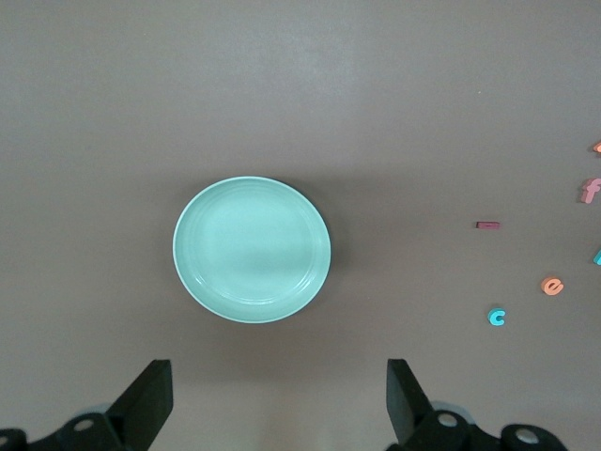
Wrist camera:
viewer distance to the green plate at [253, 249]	479 millimeters.
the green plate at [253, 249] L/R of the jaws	Left.
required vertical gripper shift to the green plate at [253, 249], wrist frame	Up by 9 millimeters.
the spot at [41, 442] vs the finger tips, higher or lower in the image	Lower.
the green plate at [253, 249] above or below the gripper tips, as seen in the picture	Above.
